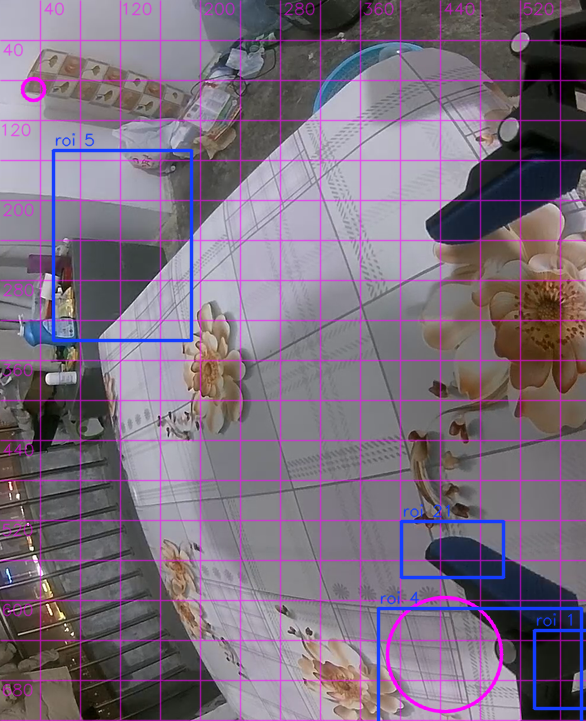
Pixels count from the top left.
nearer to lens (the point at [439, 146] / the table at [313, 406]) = point at [439, 146]
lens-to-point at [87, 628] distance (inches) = 59
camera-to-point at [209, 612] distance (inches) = 14
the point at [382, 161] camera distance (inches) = 8
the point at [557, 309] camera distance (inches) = 5
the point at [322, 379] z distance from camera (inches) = 9
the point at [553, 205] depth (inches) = 5
